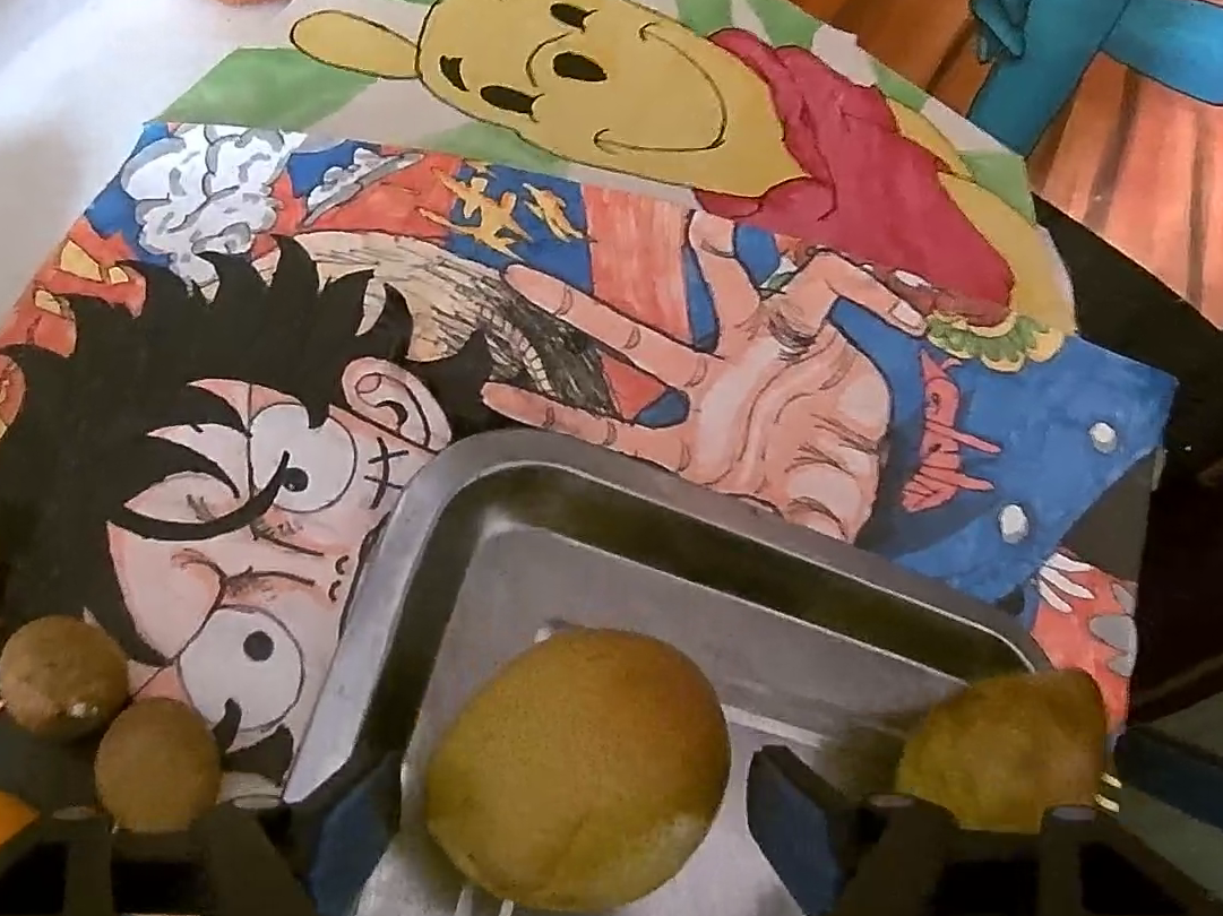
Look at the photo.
breadth of the yellow fruit seen at (576, 783) = 5.0 cm.
depth of the yellow fruit seen at (576, 783) = 14.0 cm.
